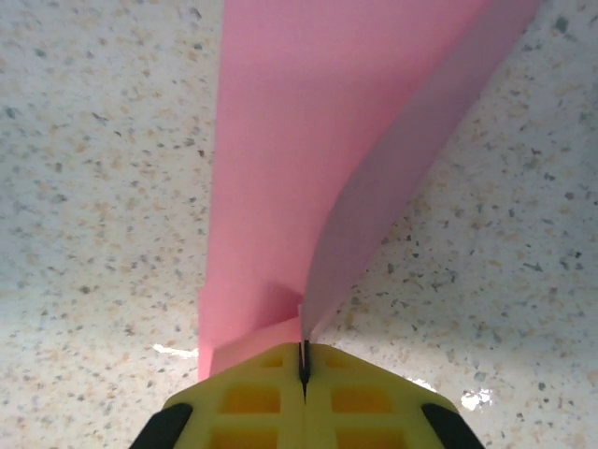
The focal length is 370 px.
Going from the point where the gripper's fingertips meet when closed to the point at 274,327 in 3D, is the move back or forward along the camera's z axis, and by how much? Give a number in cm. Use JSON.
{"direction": "forward", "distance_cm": 3.5}

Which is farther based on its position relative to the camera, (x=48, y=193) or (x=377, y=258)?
(x=48, y=193)

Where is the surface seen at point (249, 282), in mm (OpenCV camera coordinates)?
(-18, 19, 128)

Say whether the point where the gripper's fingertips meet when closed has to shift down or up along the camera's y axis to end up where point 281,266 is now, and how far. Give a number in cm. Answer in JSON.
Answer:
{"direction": "up", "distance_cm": 2.2}

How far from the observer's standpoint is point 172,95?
0.414 feet

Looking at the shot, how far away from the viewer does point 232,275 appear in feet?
0.424

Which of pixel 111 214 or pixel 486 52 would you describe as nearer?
pixel 486 52

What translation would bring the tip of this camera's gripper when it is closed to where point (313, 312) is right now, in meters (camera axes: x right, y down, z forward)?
(0.003, -0.006, 0.030)

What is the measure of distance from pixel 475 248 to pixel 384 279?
0.029m

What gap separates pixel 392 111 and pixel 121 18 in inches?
3.92

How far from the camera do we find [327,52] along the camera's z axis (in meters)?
0.114

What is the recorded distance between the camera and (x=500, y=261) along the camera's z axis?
0.363ft

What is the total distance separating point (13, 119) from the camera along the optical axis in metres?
0.141

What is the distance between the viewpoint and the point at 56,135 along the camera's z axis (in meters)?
0.138

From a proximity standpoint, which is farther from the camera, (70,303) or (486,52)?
(70,303)

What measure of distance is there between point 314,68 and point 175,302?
95 millimetres

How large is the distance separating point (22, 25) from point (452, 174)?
6.41 inches

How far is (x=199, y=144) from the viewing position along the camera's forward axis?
0.414ft

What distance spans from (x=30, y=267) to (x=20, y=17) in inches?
3.75

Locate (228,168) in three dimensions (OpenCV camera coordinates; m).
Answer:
(-0.025, -0.020, 0.125)

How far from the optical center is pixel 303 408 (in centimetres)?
6.2

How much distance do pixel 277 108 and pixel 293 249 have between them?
0.153ft

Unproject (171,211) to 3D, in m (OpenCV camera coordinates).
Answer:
(-0.046, -0.006, 0.131)

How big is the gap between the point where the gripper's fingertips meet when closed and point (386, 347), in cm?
3.9

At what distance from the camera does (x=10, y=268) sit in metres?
0.150
